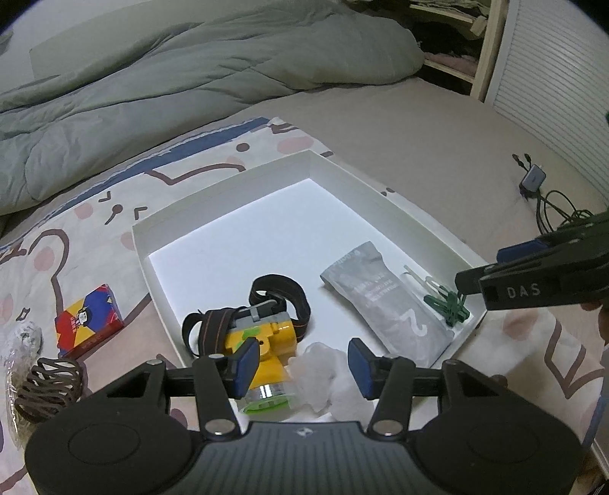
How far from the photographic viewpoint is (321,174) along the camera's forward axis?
1.304ft

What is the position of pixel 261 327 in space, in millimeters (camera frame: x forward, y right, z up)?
(214, -33, -37)

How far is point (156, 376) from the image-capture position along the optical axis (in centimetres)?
8.1

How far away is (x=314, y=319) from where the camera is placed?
0.277 m

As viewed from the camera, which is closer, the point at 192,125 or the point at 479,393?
the point at 479,393

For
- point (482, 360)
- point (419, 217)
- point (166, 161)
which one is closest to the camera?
point (482, 360)

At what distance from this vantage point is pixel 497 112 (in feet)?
2.562

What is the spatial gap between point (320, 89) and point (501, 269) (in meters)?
0.838

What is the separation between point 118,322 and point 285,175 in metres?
0.294

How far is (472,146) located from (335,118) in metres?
0.356

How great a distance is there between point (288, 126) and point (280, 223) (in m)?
0.256

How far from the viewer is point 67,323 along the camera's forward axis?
9.59 inches

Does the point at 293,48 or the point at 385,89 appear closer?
the point at 293,48

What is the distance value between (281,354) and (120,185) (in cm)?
38.8

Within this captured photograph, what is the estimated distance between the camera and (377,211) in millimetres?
344

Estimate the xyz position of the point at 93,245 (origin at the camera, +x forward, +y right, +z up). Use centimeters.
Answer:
(32.5, -30.3, 4.7)

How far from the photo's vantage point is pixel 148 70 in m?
0.485

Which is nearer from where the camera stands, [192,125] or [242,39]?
[192,125]

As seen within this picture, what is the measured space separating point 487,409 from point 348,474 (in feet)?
0.141

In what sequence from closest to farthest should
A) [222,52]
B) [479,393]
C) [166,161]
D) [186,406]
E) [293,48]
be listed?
[479,393]
[186,406]
[166,161]
[222,52]
[293,48]

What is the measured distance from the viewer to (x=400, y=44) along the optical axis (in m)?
0.774

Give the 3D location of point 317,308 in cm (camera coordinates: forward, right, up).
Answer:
(28.5, 1.3, -3.0)

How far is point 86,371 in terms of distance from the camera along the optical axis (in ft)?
0.750
